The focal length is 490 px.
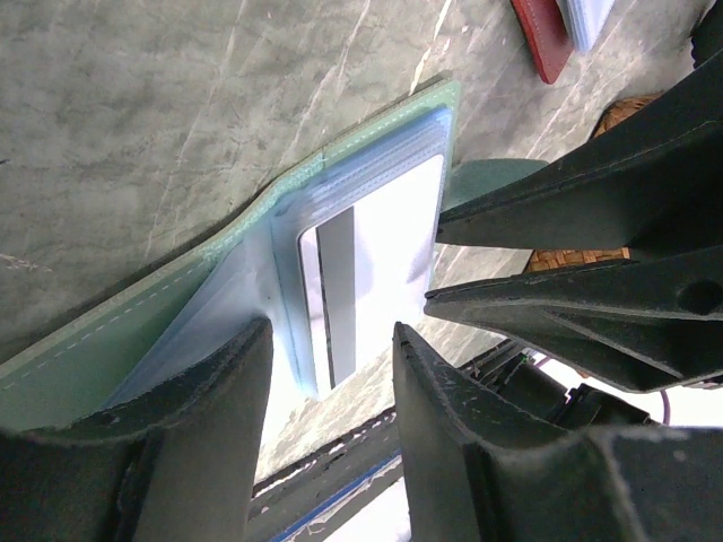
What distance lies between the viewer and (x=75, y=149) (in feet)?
0.275

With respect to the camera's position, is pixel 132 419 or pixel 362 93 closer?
pixel 132 419

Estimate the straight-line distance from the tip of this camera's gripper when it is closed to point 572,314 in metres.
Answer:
0.073

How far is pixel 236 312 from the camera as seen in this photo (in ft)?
0.452

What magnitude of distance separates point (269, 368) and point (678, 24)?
0.371 metres

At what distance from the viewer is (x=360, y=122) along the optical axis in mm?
138

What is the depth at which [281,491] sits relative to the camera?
0.807 ft

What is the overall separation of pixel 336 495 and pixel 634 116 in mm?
279

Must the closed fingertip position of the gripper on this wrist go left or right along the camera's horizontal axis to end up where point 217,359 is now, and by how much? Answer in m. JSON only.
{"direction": "left", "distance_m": 0.022}

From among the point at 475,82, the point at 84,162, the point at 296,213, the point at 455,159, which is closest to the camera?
the point at 84,162

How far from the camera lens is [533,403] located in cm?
48.1

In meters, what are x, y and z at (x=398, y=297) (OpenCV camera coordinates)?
(0.013, 0.010, 0.180)

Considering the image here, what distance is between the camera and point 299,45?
10.8 centimetres

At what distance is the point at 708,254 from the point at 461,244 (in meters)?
0.081

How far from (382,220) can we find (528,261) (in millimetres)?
257

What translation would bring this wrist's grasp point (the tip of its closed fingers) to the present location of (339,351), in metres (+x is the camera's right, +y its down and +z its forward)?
(0.001, 0.010, 0.023)

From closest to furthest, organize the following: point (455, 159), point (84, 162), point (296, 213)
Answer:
1. point (84, 162)
2. point (296, 213)
3. point (455, 159)

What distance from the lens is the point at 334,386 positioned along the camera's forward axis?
7.27 inches

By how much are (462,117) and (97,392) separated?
147 millimetres

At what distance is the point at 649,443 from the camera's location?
0.034 m

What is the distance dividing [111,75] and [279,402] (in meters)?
0.138

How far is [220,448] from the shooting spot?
0.084 metres

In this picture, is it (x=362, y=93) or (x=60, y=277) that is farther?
(x=362, y=93)

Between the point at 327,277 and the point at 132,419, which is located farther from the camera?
the point at 327,277

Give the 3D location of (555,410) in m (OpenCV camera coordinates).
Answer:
(0.188, 0.136, 0.475)

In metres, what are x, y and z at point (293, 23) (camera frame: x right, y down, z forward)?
(-0.015, -0.053, 0.104)

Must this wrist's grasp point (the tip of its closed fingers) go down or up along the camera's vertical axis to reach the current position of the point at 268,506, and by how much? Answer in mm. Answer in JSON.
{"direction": "down", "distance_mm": 100}
